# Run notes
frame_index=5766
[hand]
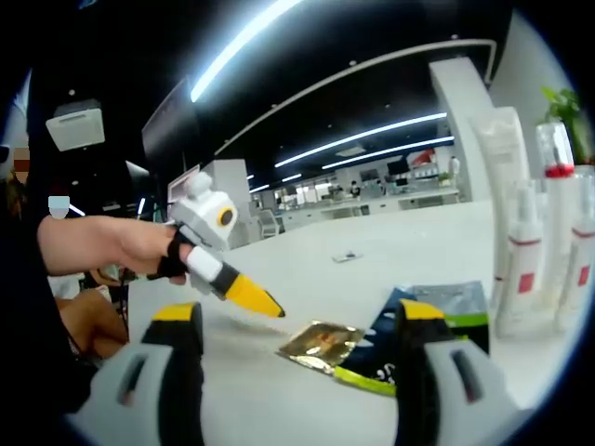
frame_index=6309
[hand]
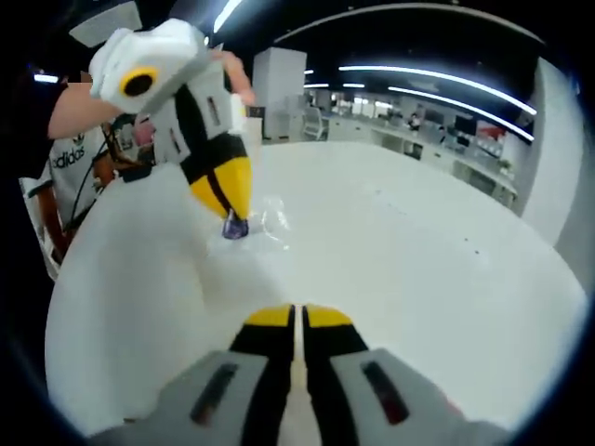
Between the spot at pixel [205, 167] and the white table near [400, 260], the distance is nine inches.
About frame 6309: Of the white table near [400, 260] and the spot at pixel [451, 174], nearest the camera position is the white table near [400, 260].
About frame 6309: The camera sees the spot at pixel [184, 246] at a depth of eight inches.
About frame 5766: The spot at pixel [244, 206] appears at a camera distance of one hundred eighty-seven inches.
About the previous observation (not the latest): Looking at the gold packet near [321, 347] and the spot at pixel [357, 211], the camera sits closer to the gold packet near [321, 347].
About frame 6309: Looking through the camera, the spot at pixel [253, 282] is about seven inches away.
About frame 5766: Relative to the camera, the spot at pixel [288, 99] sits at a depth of one hundred ten inches.
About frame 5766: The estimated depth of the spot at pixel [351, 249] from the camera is nineteen inches.
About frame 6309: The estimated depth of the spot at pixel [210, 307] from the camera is six inches.
